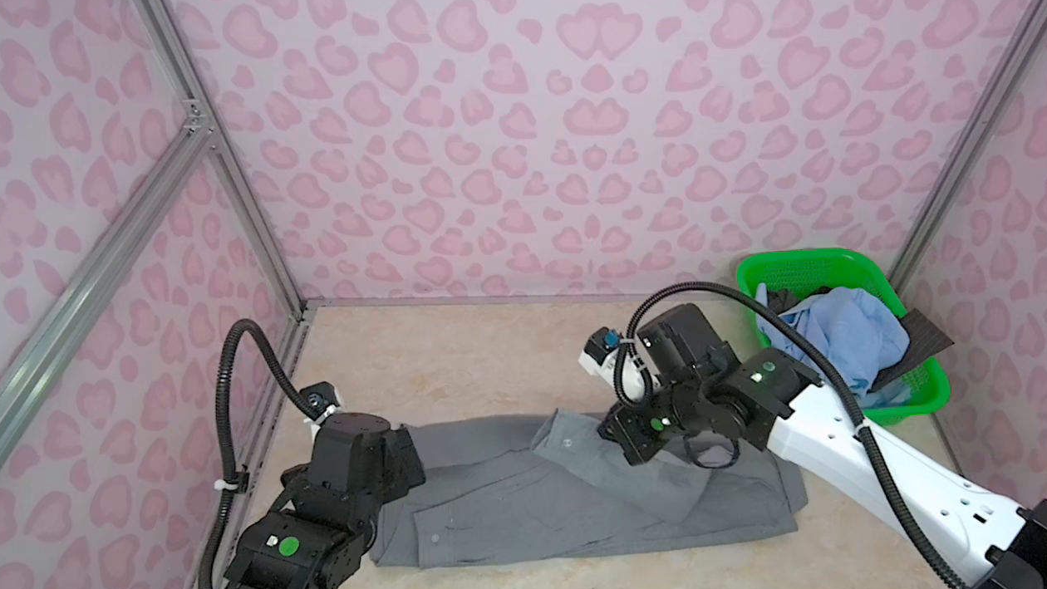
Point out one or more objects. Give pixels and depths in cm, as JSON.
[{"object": "black shirt in basket", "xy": [925, 341], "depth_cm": 100.9}]
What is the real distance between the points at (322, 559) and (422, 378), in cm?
64.3
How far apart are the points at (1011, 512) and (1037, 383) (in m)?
0.59
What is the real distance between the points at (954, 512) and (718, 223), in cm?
76.7
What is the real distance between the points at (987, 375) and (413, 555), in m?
0.94
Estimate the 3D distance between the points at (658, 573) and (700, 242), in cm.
60.6
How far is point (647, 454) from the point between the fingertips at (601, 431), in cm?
10.9
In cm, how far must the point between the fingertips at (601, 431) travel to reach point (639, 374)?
12.7
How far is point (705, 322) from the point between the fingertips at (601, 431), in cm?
23.4
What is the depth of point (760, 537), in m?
0.92
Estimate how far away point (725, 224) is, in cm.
113.6
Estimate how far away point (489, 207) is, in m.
1.10
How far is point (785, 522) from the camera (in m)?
0.91
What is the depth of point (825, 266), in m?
1.18
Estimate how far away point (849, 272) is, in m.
1.17
